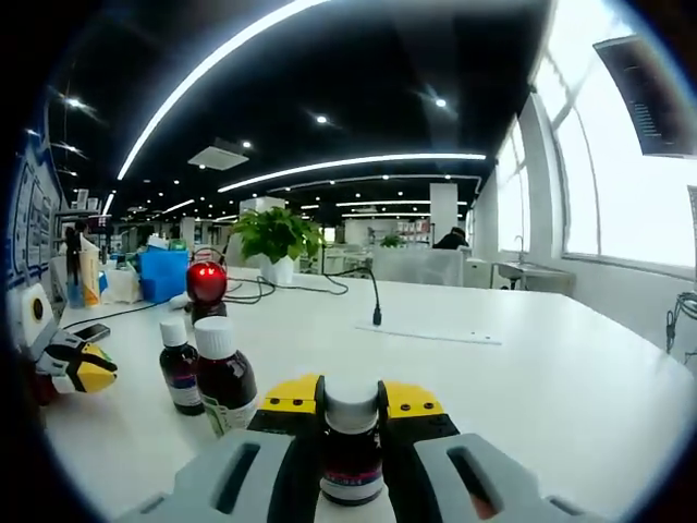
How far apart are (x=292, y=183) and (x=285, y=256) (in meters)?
4.644

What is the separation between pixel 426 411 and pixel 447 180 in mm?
5481

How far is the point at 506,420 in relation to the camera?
0.533ft

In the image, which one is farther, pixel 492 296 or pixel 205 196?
pixel 205 196

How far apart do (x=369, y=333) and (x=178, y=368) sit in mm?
338

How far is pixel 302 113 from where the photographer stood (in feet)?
8.698

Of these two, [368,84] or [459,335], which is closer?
[459,335]

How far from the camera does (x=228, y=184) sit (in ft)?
14.984

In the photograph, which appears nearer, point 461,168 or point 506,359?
point 506,359

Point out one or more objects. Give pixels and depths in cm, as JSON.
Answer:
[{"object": "scanner", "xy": [205, 286], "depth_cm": 36.2}]

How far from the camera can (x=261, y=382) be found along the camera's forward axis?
0.246 m

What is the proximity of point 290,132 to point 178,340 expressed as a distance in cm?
380.9

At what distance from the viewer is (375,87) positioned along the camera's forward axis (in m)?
2.151

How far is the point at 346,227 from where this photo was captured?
16.213 feet

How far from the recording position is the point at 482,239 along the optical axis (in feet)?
14.850

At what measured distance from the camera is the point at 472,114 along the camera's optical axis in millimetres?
2426

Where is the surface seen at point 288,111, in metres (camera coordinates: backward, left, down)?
(-2.564, 0.981, -2.201)

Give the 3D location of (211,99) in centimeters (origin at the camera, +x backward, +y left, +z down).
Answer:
(-193.1, 192.3, -222.4)
